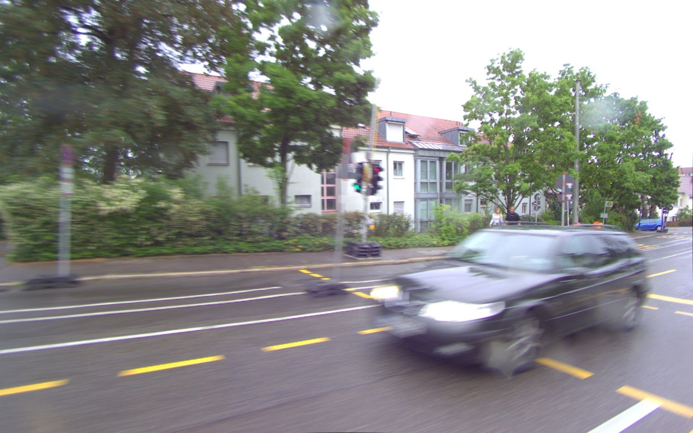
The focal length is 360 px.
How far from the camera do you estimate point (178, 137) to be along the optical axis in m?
10.9

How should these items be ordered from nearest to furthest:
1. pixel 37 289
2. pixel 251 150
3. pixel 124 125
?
1. pixel 37 289
2. pixel 124 125
3. pixel 251 150

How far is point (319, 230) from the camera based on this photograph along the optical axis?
42.9ft

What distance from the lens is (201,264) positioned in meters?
9.38

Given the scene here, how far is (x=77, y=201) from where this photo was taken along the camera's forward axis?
28.6ft

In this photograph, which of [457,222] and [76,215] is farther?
[457,222]

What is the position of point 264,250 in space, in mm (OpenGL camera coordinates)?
(-2741, -983, -11490)

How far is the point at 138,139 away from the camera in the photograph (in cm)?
959

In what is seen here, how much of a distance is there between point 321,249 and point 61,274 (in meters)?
7.06

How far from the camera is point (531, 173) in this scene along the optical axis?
850 inches

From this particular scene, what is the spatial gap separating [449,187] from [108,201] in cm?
2297

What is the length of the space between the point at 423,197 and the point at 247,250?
16.9 meters

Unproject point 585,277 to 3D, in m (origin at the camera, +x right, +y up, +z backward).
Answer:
(2.90, -0.69, -4.35)

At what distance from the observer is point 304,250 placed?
12135mm

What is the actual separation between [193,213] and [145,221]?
3.96 ft

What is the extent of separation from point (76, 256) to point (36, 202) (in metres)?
1.49

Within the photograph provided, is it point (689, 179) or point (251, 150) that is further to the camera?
point (689, 179)

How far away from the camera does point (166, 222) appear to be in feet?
32.2

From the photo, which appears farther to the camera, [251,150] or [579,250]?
[251,150]

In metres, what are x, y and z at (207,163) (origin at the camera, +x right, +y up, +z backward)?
(-7.13, 2.68, -17.86)

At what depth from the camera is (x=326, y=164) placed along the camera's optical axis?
13.4 m

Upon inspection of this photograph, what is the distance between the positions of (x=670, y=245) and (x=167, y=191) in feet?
82.2

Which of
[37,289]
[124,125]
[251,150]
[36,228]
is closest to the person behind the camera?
[37,289]
